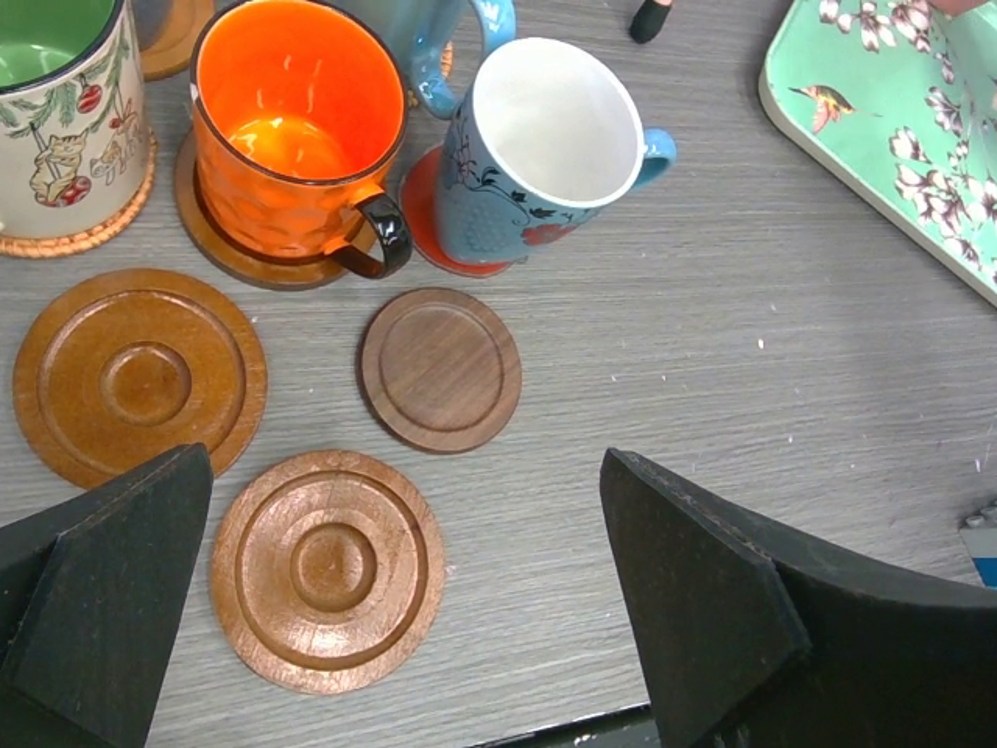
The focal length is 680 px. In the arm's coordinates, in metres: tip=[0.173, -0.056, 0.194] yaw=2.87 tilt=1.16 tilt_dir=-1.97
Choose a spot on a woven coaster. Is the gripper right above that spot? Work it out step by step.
Woven coaster: pixel (64, 245)
Spot straight below the gripper: (302, 513)
Gap right in the picture ≈ -0.116 m
Gap up in the picture ≈ 0.121 m
Picture right, in the arm's axes = (cos(yaw), sin(yaw)) = (cos(2.87), sin(2.87)) = (-0.963, 0.268)
Picture up, in the arm's axes = (-sin(yaw), cos(yaw)) = (-0.268, -0.963)
Move = gap right × picture right + gap up × picture up = -0.116 × (-0.963, 0.268) + 0.121 × (-0.268, -0.963) = (0.079, -0.148) m
Target = tip + move = (0.173, -0.056) + (0.079, -0.148) = (0.252, -0.204) m
Length of the move = √(0.079² + (-0.148)²) = 0.168 m
Lined up (within 0.02 m)? 0.168 ≥ 0.02, so no
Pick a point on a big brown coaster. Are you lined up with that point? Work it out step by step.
Big brown coaster: pixel (326, 568)
Spot straight below the gripper: (302, 513)
Gap right in the picture ≈ 0.013 m
Gap up in the picture ≈ -0.025 m
Picture right, in the arm's axes = (cos(yaw), sin(yaw)) = (cos(2.87), sin(2.87)) = (-0.963, 0.268)
Picture up, in the arm's axes = (-sin(yaw), cos(yaw)) = (-0.268, -0.963)
Move = gap right × picture right + gap up × picture up = 0.013 × (-0.963, 0.268) + (-0.025) × (-0.268, -0.963) = (-0.006, 0.028) m
Target = tip + move = (0.173, -0.056) + (-0.006, 0.028) = (0.167, -0.028) m
Length of the move = √((-0.006)² + 0.028²) = 0.029 m
Lined up (within 0.02 m)? 0.029 ≥ 0.02, so no
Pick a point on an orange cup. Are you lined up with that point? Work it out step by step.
Orange cup: pixel (298, 97)
Spot straight below the gripper: (302, 513)
Gap right in the picture ≈ -0.014 m
Gap up in the picture ≈ 0.197 m
Picture right, in the arm's axes = (cos(yaw), sin(yaw)) = (cos(2.87), sin(2.87)) = (-0.963, 0.268)
Picture up, in the arm's axes = (-sin(yaw), cos(yaw)) = (-0.268, -0.963)
Move = gap right × picture right + gap up × picture up = -0.014 × (-0.963, 0.268) + 0.197 × (-0.268, -0.963) = (-0.039, -0.193) m
Target = tip + move = (0.173, -0.056) + (-0.039, -0.193) = (0.134, -0.249) m
Length of the move = √((-0.039)² + (-0.193)²) = 0.197 m
Lined up (within 0.02 m)? 0.197 ≥ 0.02, so no
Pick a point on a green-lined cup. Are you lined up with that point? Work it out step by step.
Green-lined cup: pixel (0, 128)
Spot straight below the gripper: (302, 513)
Gap right in the picture ≈ -0.119 m
Gap up in the picture ≈ 0.121 m
Picture right, in the arm's axes = (cos(yaw), sin(yaw)) = (cos(2.87), sin(2.87)) = (-0.963, 0.268)
Picture up, in the arm's axes = (-sin(yaw), cos(yaw)) = (-0.268, -0.963)
Move = gap right × picture right + gap up × picture up = -0.119 × (-0.963, 0.268) + 0.121 × (-0.268, -0.963) = (0.082, -0.148) m
Target = tip + move = (0.173, -0.056) + (0.082, -0.148) = (0.255, -0.204) m
Length of the move = √(0.082² + (-0.148)²) = 0.169 m
Lined up (within 0.02 m)? 0.169 ≥ 0.02, so no
